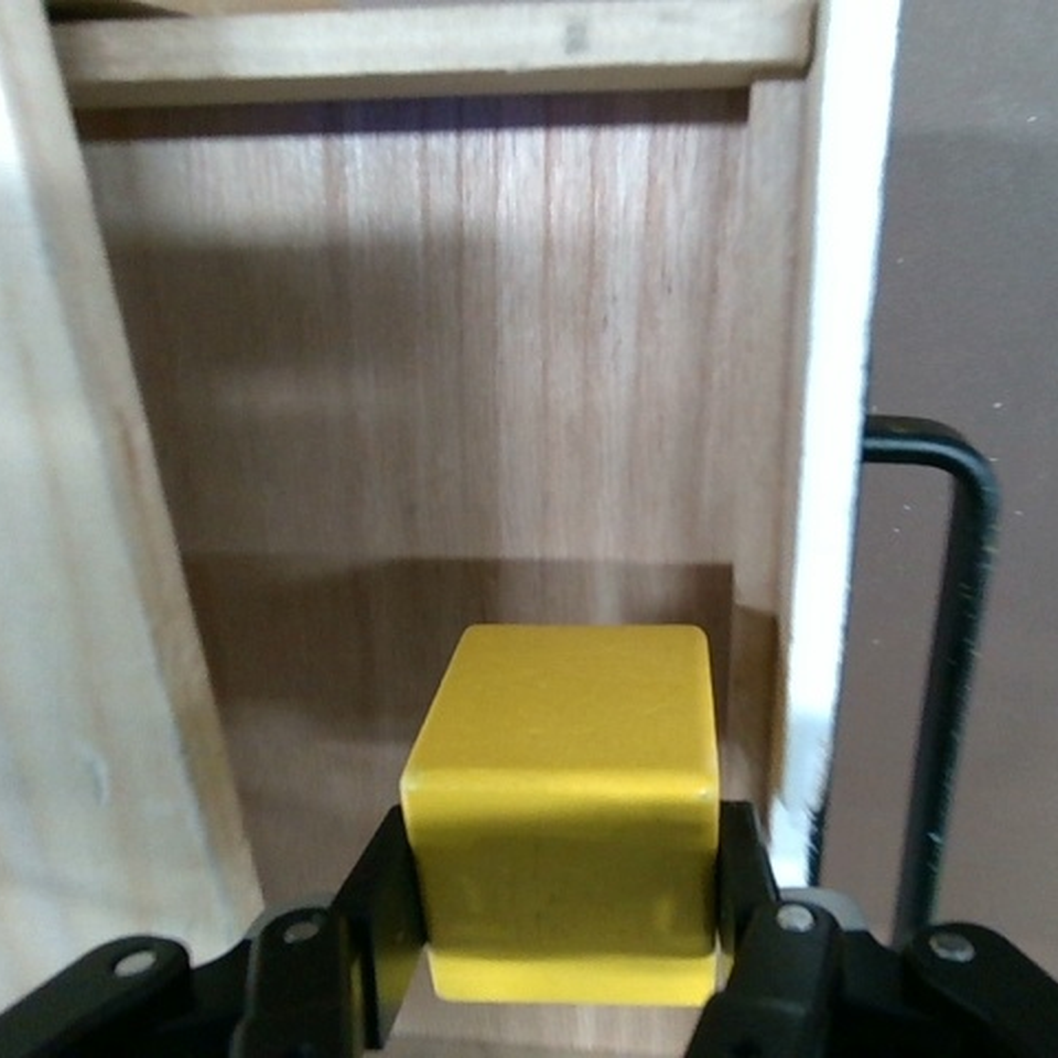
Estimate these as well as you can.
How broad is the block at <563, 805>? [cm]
4.7
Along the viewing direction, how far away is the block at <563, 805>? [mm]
127
